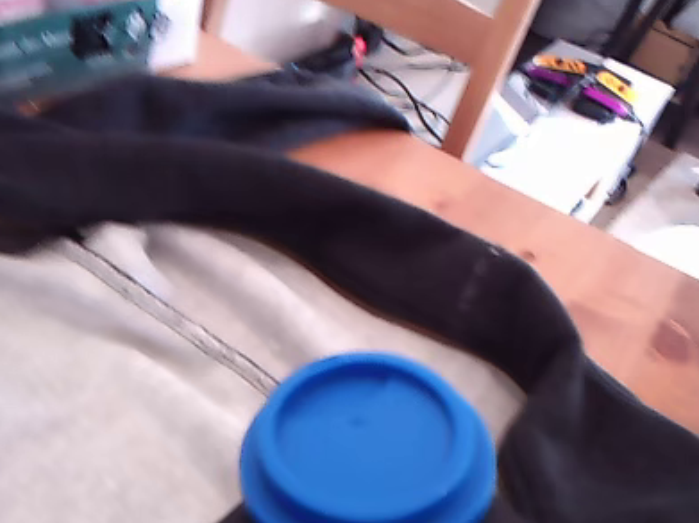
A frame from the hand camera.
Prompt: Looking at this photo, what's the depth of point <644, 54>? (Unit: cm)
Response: About 219.8 centimetres.

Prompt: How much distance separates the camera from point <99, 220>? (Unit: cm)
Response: About 34.4 centimetres.

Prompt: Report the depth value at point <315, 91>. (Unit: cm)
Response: About 48.5 centimetres.

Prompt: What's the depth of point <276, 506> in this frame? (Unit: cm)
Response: About 10.1 centimetres.

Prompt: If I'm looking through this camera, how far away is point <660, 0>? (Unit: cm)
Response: About 218.5 centimetres.

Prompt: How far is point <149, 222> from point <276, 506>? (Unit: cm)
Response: About 27.8 centimetres.

